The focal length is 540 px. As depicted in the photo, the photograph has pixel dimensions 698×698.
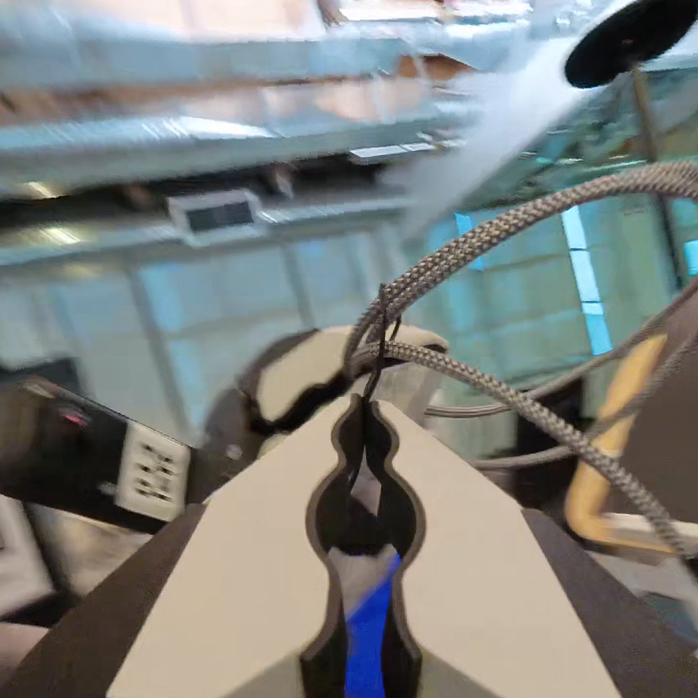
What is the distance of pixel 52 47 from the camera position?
2.685 metres

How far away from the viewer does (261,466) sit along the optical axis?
0.337 ft

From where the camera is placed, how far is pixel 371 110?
3.936 metres

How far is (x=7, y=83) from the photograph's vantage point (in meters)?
2.807

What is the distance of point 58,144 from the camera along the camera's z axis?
127.31 inches

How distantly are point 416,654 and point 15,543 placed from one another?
854mm

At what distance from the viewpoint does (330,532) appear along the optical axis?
0.325 feet

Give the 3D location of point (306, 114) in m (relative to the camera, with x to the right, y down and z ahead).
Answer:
(-0.260, -1.375, 3.781)

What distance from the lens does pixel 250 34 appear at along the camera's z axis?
2.941m

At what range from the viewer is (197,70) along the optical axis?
3.054 meters

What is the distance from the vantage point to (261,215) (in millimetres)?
4907

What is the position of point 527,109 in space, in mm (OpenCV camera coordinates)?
(1180, -1471, 3912)

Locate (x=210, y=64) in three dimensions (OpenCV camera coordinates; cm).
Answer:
(-67.8, -132.3, 305.2)
